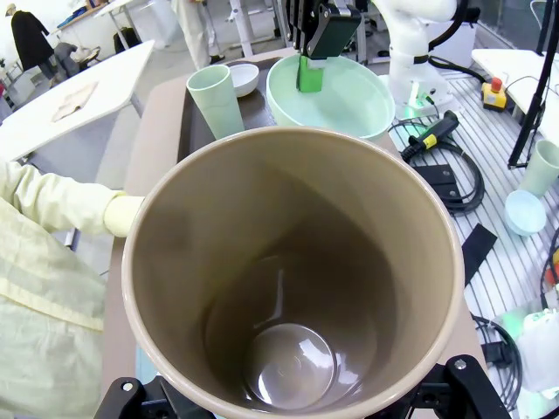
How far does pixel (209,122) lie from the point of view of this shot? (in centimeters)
61.2
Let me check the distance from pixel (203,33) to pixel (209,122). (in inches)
92.6
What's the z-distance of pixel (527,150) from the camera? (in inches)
27.5
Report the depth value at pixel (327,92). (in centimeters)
29.9
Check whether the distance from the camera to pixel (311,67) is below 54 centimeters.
Yep
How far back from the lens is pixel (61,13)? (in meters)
3.360
